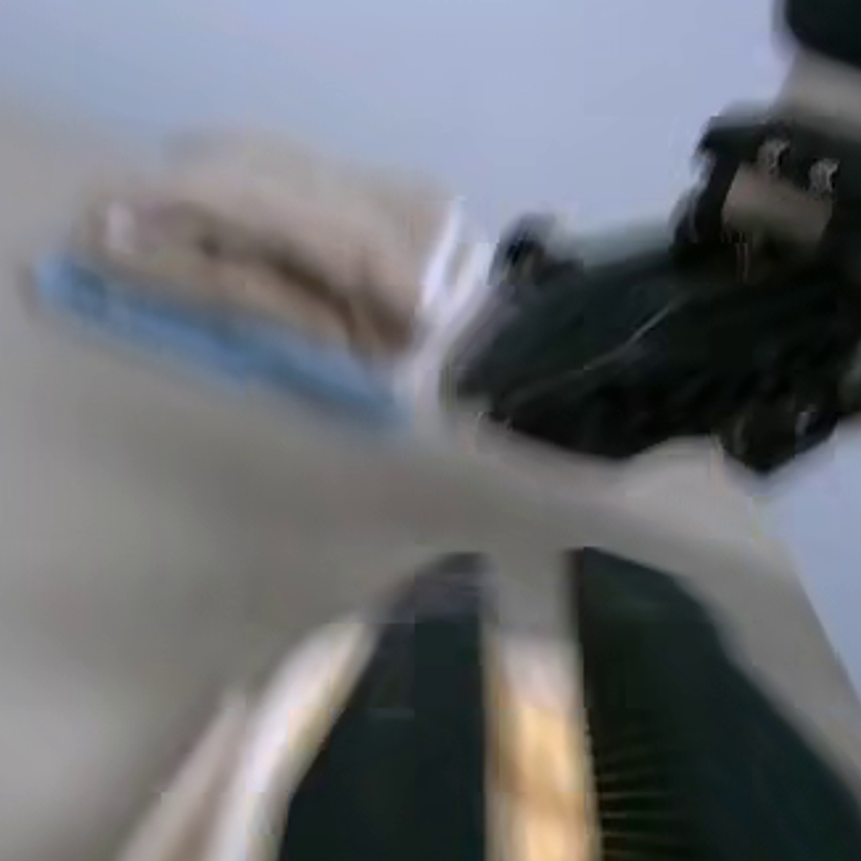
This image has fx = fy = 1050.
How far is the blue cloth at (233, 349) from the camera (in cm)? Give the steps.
True span ≈ 15.3 cm
Opposite edges: (34, 282), (399, 405)
Apparent span = √((399 - 34)² + (405 - 282)²) = 385 px
Distance = focal length × true span / apparent span = 1050 × 15.3 / 385 = 41.7 cm
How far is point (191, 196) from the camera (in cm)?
38.9
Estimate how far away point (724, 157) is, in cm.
19.3
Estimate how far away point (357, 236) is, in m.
0.40
